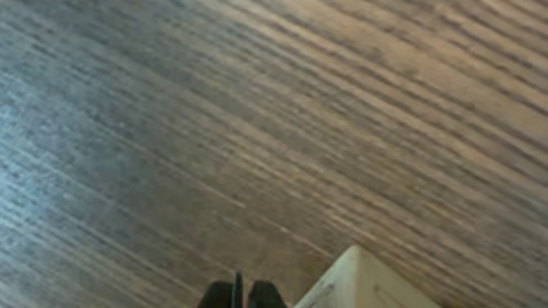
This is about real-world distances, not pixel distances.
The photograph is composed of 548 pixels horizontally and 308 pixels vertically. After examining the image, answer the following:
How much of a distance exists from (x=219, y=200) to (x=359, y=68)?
0.134 feet

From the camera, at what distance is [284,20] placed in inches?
4.40

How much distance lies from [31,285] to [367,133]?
0.088 meters

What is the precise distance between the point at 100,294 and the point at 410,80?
0.280 feet

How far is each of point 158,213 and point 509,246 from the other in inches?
2.86

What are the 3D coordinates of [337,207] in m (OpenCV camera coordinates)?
(0.013, 0.011, 0.121)

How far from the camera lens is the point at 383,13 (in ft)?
0.357

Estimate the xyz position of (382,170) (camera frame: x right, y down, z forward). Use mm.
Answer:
(21, 3, 117)

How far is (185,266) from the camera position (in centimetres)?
13.0

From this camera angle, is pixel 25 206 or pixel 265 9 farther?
pixel 25 206

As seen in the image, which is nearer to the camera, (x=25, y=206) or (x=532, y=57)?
(x=532, y=57)

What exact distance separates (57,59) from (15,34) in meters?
0.011

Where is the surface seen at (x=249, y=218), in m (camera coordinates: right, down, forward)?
(-0.005, 0.014, 0.124)

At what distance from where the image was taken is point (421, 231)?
0.392 ft

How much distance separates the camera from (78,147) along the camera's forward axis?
12.6cm

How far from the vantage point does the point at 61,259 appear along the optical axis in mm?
135

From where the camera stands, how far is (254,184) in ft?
0.401

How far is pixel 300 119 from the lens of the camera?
11.7cm

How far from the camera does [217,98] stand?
118 mm
